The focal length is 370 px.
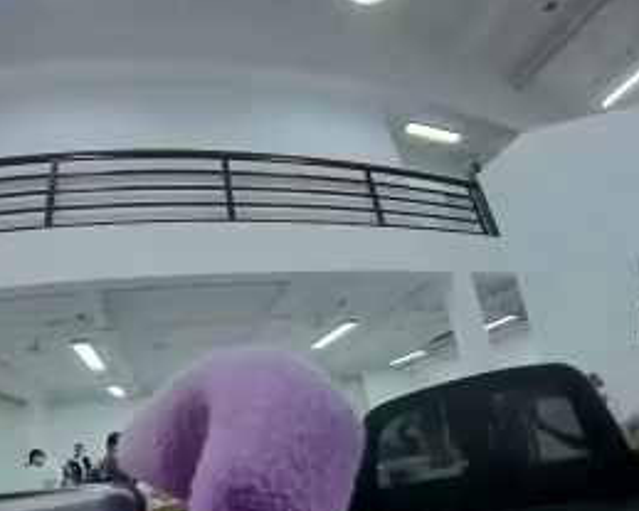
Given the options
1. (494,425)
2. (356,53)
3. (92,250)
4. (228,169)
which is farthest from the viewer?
(356,53)

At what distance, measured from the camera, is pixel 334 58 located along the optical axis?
407.3 centimetres

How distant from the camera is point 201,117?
10.800ft

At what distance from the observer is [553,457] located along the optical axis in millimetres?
302

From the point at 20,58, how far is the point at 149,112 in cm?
137.7

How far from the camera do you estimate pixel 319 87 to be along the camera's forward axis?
400.5 cm

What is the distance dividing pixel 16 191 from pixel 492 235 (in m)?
4.347

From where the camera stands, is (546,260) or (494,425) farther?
(546,260)

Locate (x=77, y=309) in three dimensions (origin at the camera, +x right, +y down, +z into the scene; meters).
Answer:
(-2.075, 0.391, 2.795)

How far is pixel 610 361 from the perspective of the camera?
2.555m

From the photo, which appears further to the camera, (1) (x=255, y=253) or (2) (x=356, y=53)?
(2) (x=356, y=53)

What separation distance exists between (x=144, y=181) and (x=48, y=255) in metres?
0.961

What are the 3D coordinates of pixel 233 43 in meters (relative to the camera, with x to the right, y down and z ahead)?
(-0.806, -2.166, 3.604)

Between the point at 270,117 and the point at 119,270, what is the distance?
2132 mm

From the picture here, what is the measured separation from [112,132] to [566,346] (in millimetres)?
4304

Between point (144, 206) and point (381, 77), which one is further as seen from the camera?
point (381, 77)

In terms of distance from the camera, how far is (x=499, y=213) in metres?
3.834

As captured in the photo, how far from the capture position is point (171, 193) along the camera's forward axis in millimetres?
2802

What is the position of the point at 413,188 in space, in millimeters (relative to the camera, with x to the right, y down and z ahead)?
(933, -679, 3795)

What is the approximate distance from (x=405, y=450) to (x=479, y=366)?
303.3 centimetres

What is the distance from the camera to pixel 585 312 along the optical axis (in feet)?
9.328

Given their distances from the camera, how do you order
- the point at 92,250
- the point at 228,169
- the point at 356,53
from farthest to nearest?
the point at 356,53
the point at 228,169
the point at 92,250

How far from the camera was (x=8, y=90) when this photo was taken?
2.748 m
